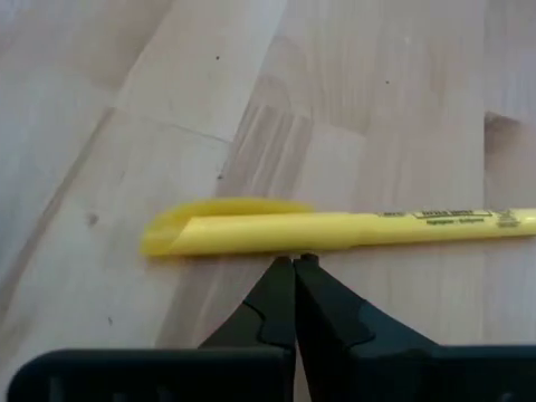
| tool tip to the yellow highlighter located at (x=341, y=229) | 2.0 cm |
